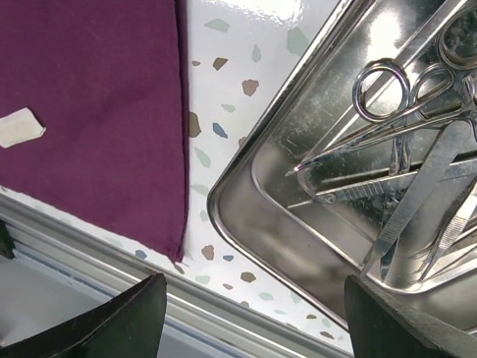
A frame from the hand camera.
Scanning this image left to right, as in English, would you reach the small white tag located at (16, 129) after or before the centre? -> Before
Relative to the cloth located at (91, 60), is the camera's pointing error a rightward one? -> Yes
